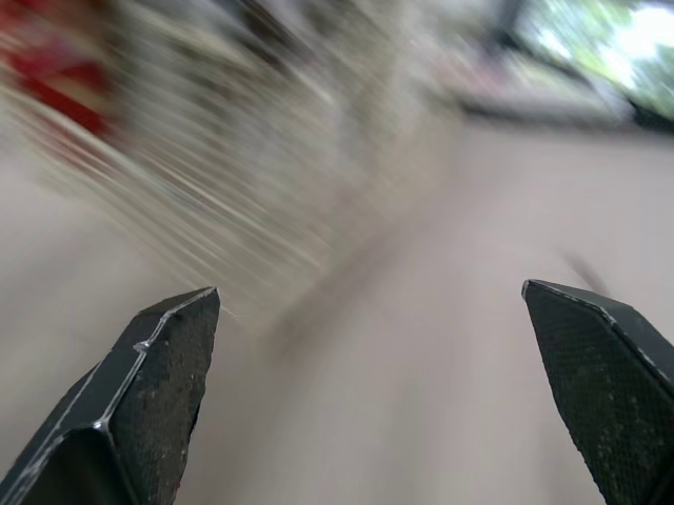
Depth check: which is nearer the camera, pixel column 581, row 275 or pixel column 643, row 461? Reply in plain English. pixel column 643, row 461
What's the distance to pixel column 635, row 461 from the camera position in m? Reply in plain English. That's 0.063 m.
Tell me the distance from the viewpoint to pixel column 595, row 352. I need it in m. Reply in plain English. Roughly 0.072 m from the viewpoint.
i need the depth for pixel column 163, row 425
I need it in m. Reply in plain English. Pixel column 163, row 425 sits about 0.069 m away.
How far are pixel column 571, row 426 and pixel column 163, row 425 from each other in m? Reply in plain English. It's about 0.077 m.
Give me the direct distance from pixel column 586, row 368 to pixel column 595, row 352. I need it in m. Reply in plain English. My estimate is 0.005 m.
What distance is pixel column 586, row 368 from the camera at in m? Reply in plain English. Estimated at 0.075 m.
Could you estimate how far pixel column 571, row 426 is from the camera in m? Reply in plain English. Roughly 0.080 m from the viewpoint.
